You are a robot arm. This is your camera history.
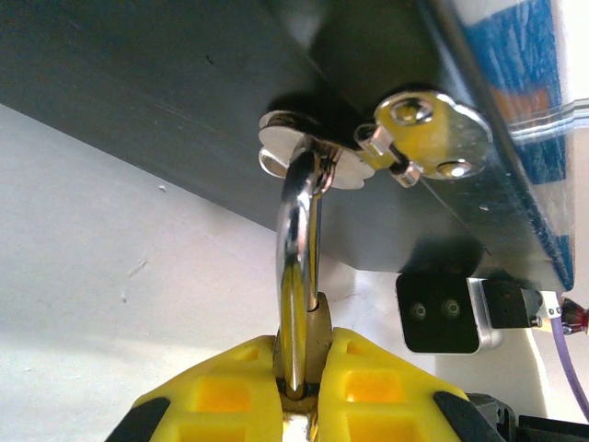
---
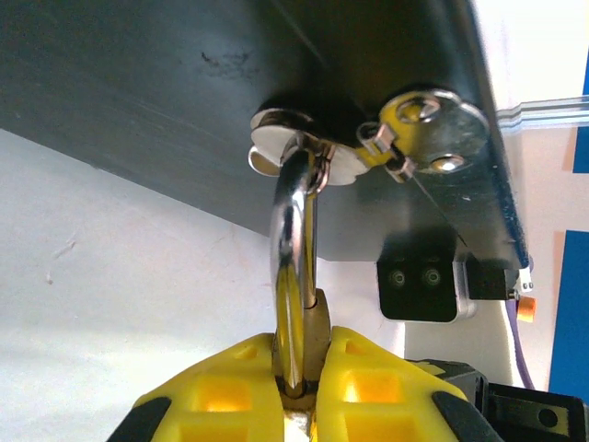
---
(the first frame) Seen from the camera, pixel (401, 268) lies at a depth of 171 millimetres.
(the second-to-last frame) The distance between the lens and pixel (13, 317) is 92 millimetres.
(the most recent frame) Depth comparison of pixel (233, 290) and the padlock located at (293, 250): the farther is pixel (233, 290).
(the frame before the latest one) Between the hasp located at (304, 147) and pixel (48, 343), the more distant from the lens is pixel (48, 343).
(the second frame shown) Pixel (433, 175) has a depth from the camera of 74 millimetres.
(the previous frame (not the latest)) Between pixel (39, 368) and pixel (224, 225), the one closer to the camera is pixel (39, 368).
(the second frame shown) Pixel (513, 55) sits 588 millimetres from the camera.
